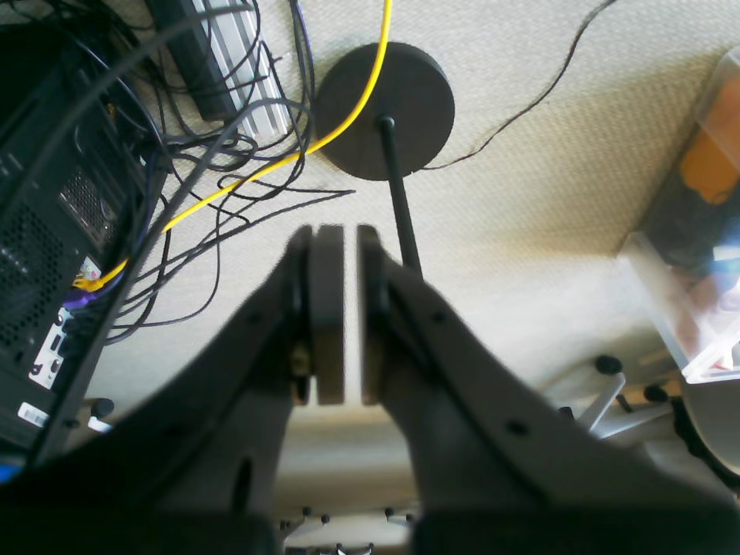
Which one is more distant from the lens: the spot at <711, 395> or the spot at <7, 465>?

The more distant is the spot at <711, 395>.

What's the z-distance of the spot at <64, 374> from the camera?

It's about 43.2 centimeters away.

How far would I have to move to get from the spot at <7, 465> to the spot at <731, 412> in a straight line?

Straight line: 157.9 centimeters.

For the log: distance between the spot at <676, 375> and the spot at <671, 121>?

Somewhere around 119.9 centimeters.

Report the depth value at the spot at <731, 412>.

I'd estimate 120.4 centimeters.

